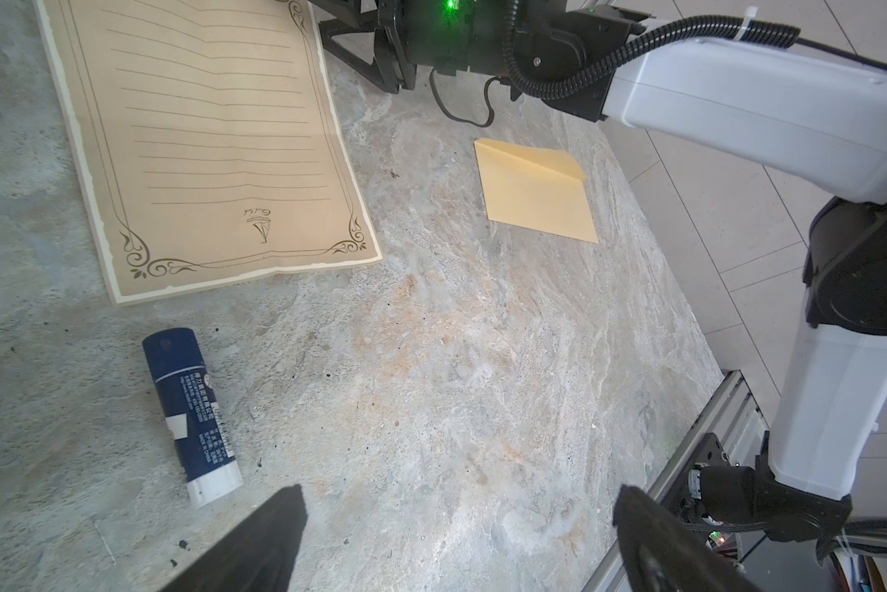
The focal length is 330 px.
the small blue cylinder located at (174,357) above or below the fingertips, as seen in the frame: above
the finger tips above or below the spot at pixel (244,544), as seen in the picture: above
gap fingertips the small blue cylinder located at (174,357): 0.20m
